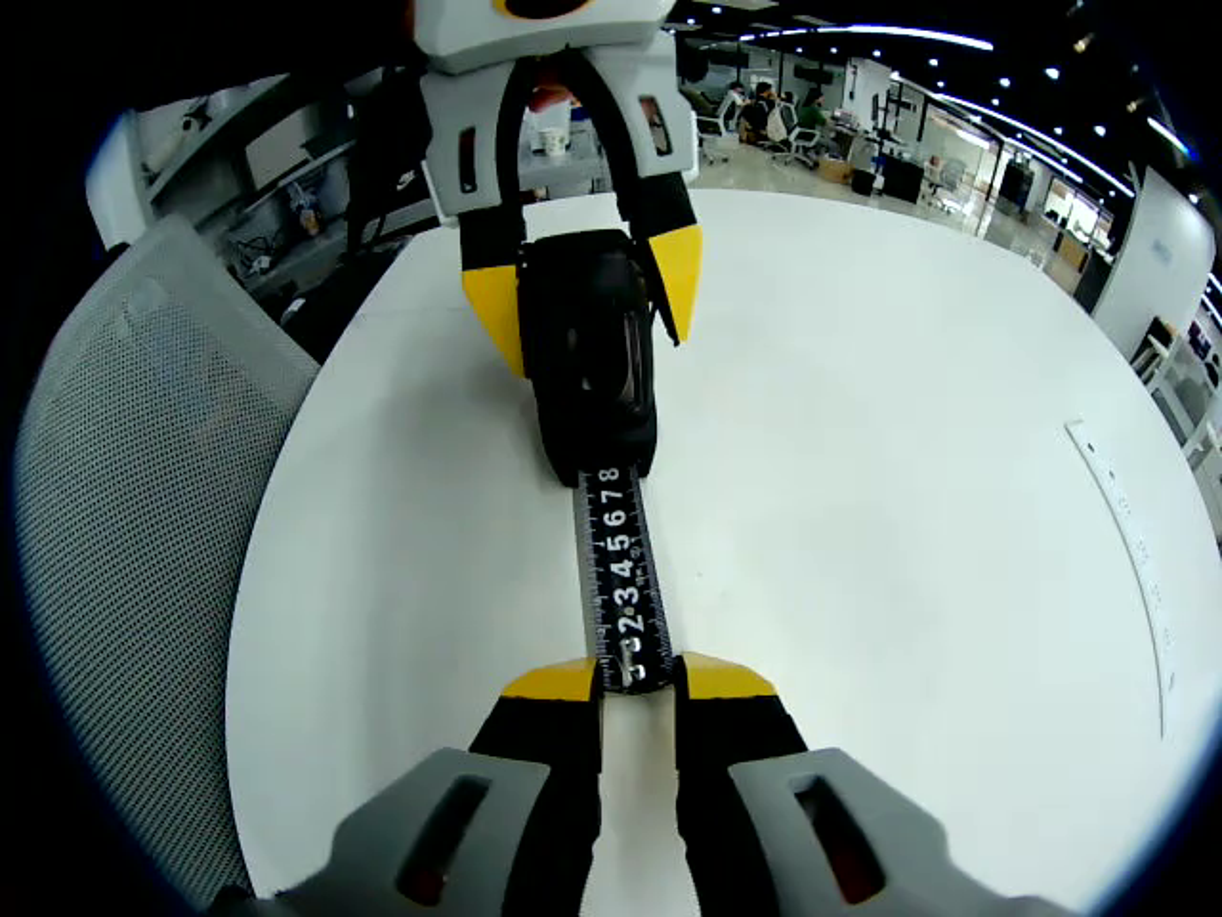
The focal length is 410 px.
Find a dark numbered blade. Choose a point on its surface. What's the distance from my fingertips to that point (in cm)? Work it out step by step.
Where the fingertips would meet: at (638, 654), depth: about 12.5 cm
Dark numbered blade: at (634, 654), depth: about 11.4 cm
Ahead = object depth - fingertip depth = 11.4 - 12.5 = -1.1 cm
Right of the fingertips: about -0.1 cm
Down from the fingertips: about -0.6 cm
Distance = sqrt(ahead^2 + right^2 + down^2) = sqrt((-1.1)^2 + (-0.1)^2 + (-0.6)^2) = 1.3 cm
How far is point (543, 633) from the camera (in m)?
0.133
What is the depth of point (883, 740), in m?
0.099
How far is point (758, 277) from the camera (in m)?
0.272
